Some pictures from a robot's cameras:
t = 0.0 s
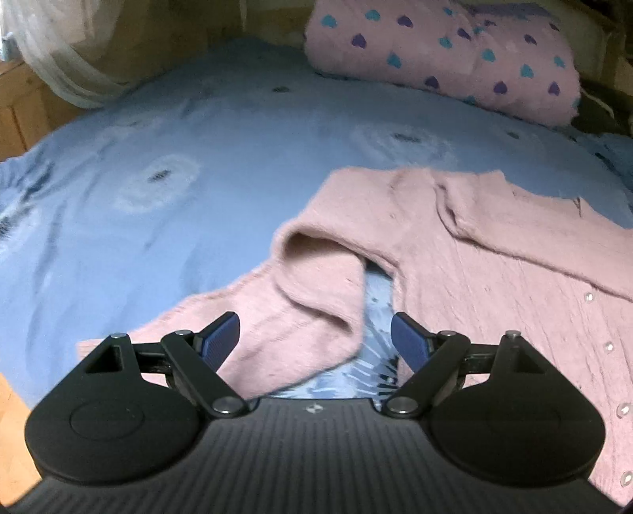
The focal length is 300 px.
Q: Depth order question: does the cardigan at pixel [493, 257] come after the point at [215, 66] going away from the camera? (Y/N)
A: N
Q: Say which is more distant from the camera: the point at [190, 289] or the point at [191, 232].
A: point at [191, 232]
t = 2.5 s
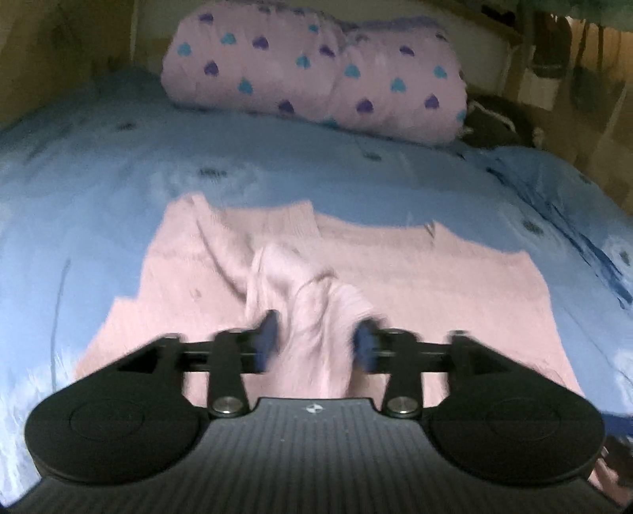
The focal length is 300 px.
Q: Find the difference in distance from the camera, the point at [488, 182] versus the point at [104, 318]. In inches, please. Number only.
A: 16.4
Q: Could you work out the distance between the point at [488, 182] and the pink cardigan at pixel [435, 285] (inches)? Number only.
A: 18.6
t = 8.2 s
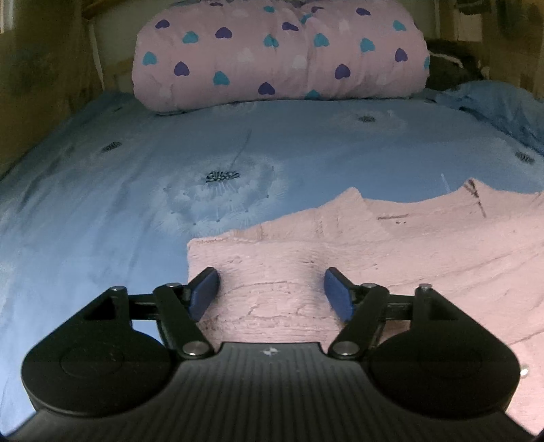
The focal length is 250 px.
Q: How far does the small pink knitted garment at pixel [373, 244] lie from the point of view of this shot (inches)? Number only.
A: 7.1
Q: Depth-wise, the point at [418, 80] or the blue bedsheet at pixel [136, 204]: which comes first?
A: blue bedsheet at pixel [136, 204]
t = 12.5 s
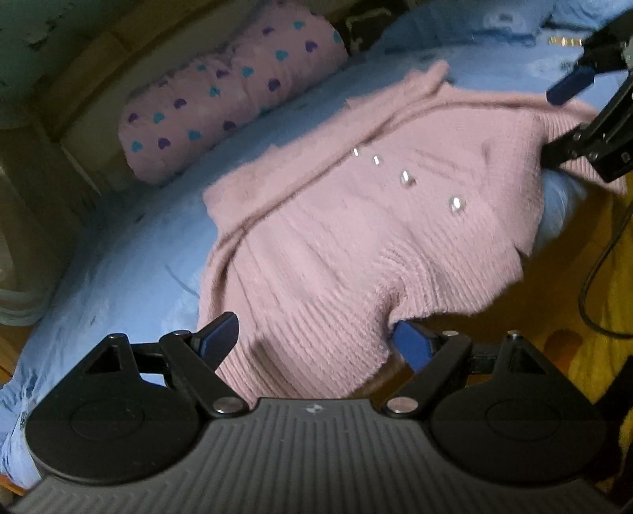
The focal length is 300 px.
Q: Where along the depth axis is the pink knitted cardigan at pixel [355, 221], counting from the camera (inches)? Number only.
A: 9.4
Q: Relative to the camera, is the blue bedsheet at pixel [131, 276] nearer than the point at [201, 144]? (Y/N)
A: Y
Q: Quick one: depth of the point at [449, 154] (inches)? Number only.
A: 9.4
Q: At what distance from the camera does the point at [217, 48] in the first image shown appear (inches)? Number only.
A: 39.9
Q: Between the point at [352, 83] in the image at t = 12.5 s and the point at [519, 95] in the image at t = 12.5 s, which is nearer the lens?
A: point at [519, 95] in the image at t = 12.5 s
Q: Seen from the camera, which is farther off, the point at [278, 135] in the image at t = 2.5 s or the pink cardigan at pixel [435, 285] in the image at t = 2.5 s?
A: point at [278, 135] in the image at t = 2.5 s
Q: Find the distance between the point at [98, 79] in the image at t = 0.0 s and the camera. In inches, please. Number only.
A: 21.3
